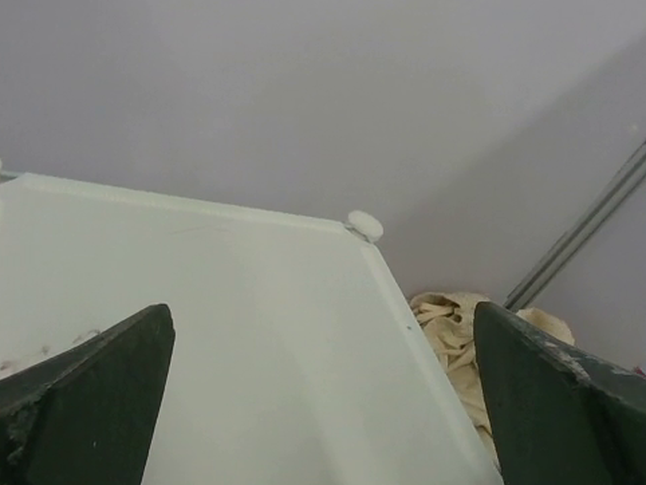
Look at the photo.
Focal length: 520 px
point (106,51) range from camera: 0.442 meters.
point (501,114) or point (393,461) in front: Point (393,461).
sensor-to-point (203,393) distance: 0.284 meters.
